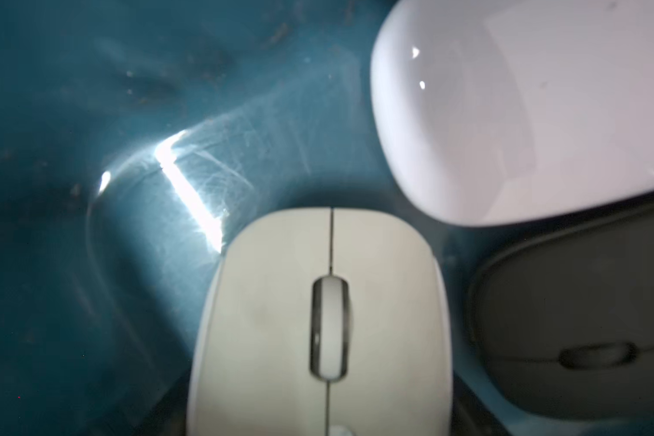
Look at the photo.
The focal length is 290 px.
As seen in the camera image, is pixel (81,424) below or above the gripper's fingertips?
below

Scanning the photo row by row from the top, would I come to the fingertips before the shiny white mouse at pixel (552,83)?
no

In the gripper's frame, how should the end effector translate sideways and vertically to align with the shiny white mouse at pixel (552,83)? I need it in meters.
0.055m to the right, 0.079m up

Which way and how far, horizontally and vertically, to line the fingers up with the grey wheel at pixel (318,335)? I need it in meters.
0.001m to the left, 0.028m up

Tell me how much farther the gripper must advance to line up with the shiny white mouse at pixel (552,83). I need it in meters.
0.012m

